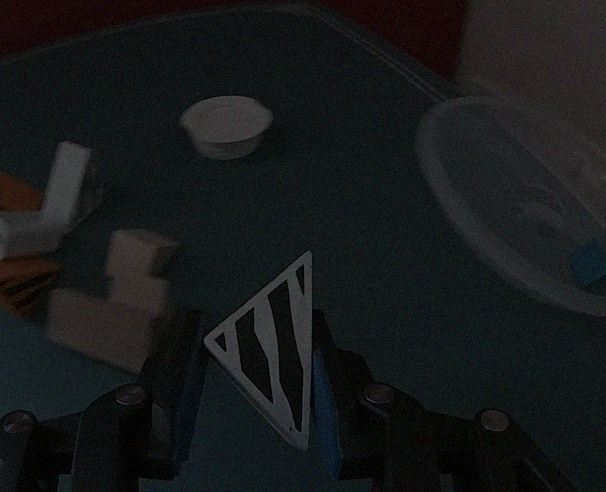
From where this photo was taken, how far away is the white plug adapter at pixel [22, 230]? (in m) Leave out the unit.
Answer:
0.184
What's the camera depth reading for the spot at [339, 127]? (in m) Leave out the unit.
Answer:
0.323
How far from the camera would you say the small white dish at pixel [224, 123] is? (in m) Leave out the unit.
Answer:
0.284
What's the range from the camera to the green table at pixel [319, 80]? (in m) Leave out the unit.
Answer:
0.380
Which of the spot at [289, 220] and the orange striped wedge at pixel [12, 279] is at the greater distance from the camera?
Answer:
spot at [289, 220]
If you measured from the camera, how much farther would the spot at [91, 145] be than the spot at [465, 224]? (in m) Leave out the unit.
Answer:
0.089
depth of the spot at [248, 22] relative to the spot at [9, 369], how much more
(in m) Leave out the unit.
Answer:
0.342
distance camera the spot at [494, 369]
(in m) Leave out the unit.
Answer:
0.190
